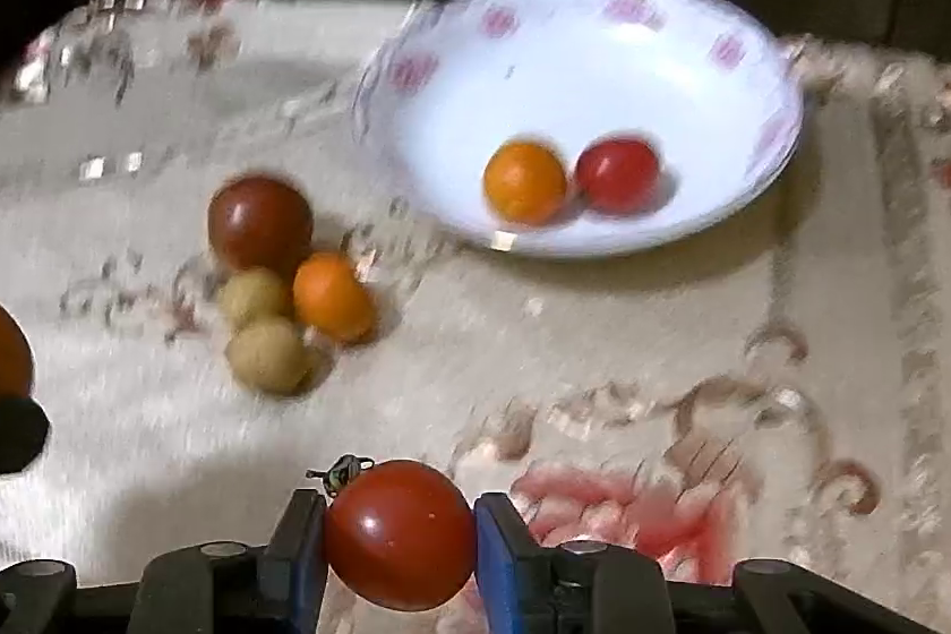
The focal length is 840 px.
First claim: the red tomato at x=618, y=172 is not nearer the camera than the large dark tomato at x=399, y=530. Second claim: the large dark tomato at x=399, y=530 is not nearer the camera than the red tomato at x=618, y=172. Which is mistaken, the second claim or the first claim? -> the second claim
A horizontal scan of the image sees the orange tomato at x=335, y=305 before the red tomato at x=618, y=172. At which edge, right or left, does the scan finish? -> right
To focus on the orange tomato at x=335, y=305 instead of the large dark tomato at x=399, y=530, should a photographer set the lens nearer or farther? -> farther
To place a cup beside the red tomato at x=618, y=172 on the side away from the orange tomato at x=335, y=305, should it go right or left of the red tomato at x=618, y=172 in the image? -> right
